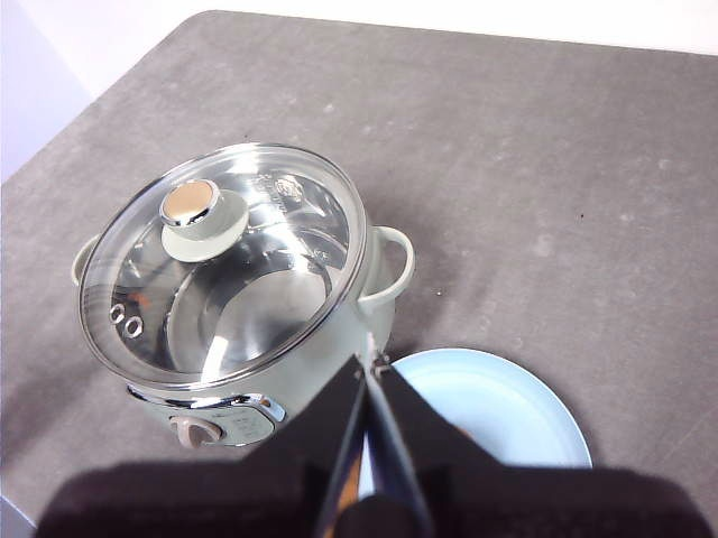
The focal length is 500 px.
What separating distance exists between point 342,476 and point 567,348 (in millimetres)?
399

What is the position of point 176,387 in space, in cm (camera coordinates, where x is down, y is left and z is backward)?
(8.1, 12.9, -34.3)

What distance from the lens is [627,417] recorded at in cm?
40.2

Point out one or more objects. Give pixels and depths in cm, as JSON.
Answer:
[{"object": "plate", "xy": [528, 416], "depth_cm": 41.0}]

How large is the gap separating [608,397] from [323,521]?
1.318 feet

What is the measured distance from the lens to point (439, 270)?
517 mm

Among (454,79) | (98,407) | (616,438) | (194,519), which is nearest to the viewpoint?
(194,519)

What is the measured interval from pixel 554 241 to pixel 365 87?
14.46 inches

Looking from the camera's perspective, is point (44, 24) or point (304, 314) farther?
point (44, 24)

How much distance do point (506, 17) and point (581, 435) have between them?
0.578 meters

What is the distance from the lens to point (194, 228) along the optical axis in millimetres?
353

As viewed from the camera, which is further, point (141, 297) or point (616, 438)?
point (141, 297)

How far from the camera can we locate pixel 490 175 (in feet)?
1.891

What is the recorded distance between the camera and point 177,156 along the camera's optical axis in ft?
2.345

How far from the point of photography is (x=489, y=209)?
0.549 meters

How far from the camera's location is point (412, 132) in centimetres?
64.6

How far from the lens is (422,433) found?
0.088 metres

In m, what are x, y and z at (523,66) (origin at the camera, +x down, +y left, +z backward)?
(-0.266, -0.206, -0.673)
